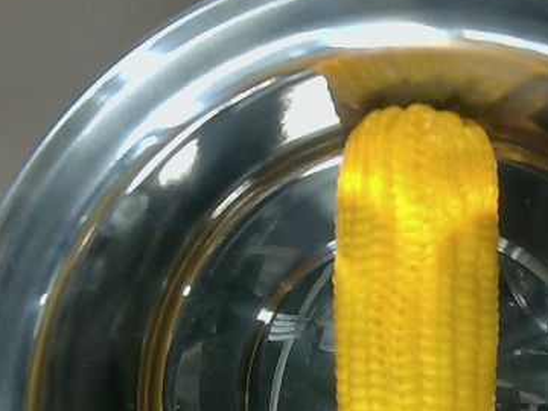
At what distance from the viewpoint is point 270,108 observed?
210 mm

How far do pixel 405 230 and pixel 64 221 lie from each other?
94mm

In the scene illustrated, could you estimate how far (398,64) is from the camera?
0.193 m

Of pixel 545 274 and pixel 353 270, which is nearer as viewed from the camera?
pixel 353 270

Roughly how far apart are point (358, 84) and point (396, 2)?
0.032m

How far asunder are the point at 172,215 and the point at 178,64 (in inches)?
2.19

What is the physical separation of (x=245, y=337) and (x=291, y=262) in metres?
0.033

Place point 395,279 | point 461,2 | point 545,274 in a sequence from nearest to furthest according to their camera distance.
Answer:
1. point 461,2
2. point 395,279
3. point 545,274

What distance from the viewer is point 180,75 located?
190 mm

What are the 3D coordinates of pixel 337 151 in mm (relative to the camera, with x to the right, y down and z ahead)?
(22, -18, 241)

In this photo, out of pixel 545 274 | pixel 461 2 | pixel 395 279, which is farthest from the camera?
pixel 545 274

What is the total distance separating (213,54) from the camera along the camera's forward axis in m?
0.188

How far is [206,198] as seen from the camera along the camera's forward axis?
233 millimetres

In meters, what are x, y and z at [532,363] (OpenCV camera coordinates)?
(0.091, 0.055, 0.240)

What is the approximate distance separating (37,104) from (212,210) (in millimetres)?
149

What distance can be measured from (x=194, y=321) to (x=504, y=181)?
120 mm

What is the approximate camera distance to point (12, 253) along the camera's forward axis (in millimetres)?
193

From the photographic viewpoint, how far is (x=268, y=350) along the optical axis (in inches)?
10.47

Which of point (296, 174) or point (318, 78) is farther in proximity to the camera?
point (296, 174)

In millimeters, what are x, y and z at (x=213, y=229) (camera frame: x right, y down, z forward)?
(-21, 8, 246)

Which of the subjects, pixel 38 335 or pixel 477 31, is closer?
pixel 477 31

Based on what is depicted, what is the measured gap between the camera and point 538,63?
177 millimetres

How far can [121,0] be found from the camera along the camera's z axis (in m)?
0.344
